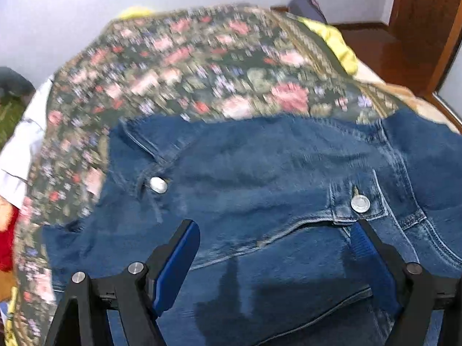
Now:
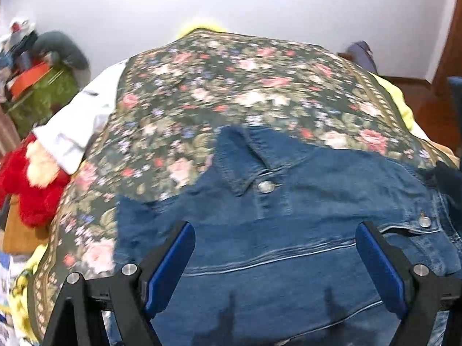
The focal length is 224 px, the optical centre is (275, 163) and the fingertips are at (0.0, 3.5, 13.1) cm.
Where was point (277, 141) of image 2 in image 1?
[164, 127]
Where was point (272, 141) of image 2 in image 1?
[158, 129]
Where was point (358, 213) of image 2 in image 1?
[264, 202]
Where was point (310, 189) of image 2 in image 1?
[203, 179]
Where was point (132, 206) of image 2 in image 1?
[54, 233]
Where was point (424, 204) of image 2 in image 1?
[360, 174]
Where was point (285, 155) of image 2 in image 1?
[171, 143]
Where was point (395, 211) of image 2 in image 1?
[317, 192]
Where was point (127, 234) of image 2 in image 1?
[54, 263]
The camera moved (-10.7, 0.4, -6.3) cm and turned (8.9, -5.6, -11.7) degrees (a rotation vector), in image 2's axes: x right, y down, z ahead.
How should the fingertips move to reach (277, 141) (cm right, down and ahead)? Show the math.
Same point in image 1: (164, 127)
Lens distortion: too large to triangulate
Depth by eye ≈ 32.5 cm
Right of the camera = (x − centre x) × depth / focal length = (277 − 275) × 32.5 / 224 = 0.3 cm
Down from the camera = (y − centre y) × depth / focal length = (141 − 163) × 32.5 / 224 = -3.2 cm
From the fingertips = (right, down, depth) − fingertips = (0.3, -3.2, 32.5) − (0.0, 3.5, 13.1) = (0.3, -6.7, 19.4) cm
Would closing now pinch that exact spot? no
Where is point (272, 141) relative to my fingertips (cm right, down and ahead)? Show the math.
Same point in image 1: (158, 129)
Lens distortion: too large to triangulate
Depth by eye ≈ 32.4 cm
Right of the camera = (x − centre x) × depth / focal length = (272 − 275) × 32.4 / 224 = -0.4 cm
Down from the camera = (y − centre y) × depth / focal length = (141 − 163) × 32.4 / 224 = -3.2 cm
From the fingertips = (right, down, depth) − fingertips = (-0.4, -3.2, 32.4) − (0.0, 3.5, 13.1) = (-0.4, -6.7, 19.3) cm
Would closing now pinch that exact spot? no
